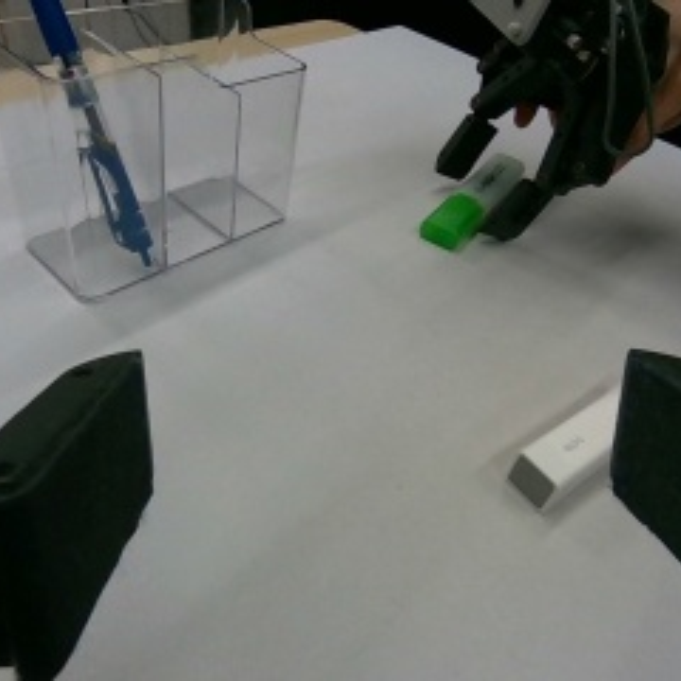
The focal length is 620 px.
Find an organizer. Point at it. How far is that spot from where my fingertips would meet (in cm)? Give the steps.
Where the fingertips would meet: pixel (386, 381), depth ≈ 11.4 cm
Organizer: pixel (185, 89), depth ≈ 24.4 cm
Forward = object depth - fingertip depth = 24.4 - 11.4 = 13.0 cm
Right of the fingertips ≈ -6.9 cm
Down from the fingertips ≈ -10.8 cm
Straight-line distance = √(forward² + right² + down²) = √(13.0² + (-6.9)² + (-10.8)²) = 18.3 cm
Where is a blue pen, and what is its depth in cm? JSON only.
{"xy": [123, 211], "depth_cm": 26.0}
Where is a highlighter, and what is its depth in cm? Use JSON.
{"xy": [449, 228], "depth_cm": 34.9}
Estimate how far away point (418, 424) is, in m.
0.255
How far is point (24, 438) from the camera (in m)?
0.071
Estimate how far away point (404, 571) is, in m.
0.207
